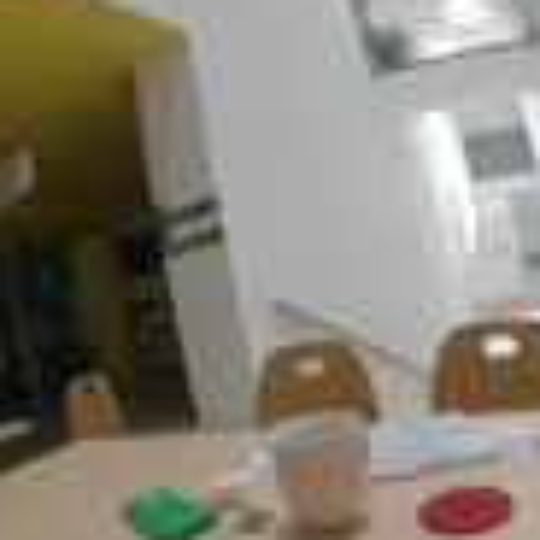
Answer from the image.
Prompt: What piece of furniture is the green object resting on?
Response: The table

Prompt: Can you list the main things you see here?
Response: I can see a table with a white mug, a green box-like object, a dark red round item and some colourful papers, plus wooden chairs, a handrail and white walls.

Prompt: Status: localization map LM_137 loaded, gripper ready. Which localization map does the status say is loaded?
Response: The loaded localization map is LM_137.

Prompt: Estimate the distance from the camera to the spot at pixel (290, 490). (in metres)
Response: 0.41

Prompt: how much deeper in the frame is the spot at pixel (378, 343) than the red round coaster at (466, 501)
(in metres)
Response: 4.75

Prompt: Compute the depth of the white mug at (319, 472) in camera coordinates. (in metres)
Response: 0.41

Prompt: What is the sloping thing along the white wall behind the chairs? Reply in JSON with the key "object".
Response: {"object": "handrail"}

